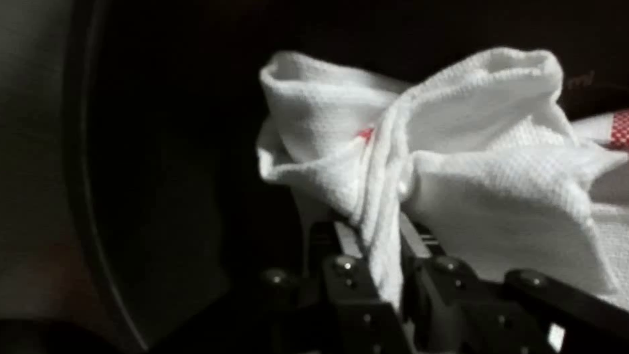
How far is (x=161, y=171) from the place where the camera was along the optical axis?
169mm

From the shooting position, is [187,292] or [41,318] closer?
[187,292]

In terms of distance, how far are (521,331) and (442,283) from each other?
27 mm

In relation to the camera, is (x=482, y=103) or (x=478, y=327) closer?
(x=478, y=327)

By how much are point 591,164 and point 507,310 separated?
75 millimetres

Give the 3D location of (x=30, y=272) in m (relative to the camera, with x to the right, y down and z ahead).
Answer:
(-0.132, 0.044, 0.217)

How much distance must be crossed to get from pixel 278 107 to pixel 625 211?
0.126m

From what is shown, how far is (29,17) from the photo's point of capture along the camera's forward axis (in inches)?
6.29

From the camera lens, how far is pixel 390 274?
0.143 metres

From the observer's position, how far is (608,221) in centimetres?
18.0

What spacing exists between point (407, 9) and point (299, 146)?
56mm

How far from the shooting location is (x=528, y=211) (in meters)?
0.157

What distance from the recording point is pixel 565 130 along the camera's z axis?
16.3 cm

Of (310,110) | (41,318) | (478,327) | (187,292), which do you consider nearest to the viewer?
(478,327)

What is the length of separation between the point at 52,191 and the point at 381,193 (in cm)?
13.6

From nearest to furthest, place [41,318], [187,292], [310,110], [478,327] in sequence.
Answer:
[478,327] < [310,110] < [187,292] < [41,318]

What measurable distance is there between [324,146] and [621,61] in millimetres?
103

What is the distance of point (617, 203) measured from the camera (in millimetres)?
181

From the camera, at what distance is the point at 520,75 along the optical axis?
150 mm

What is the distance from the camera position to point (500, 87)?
15.2 cm

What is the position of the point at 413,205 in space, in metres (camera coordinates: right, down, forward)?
(0.033, 0.010, 0.166)

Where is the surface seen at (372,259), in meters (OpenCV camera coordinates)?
(0.016, 0.024, 0.141)
